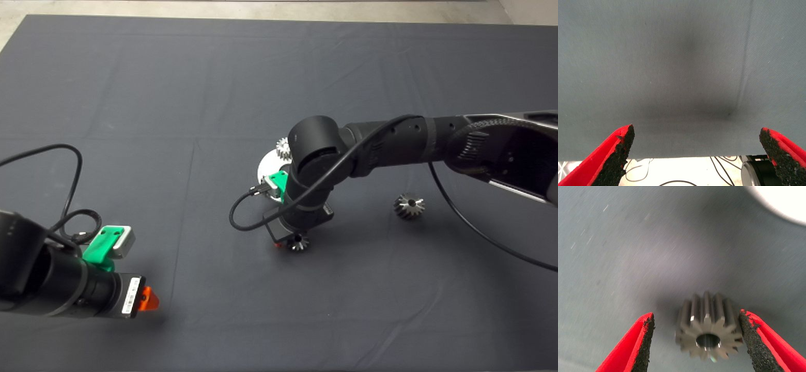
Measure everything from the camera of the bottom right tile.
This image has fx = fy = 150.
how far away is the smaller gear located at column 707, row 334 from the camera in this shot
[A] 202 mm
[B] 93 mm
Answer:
[B] 93 mm
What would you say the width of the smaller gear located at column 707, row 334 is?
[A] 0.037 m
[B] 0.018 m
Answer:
[A] 0.037 m
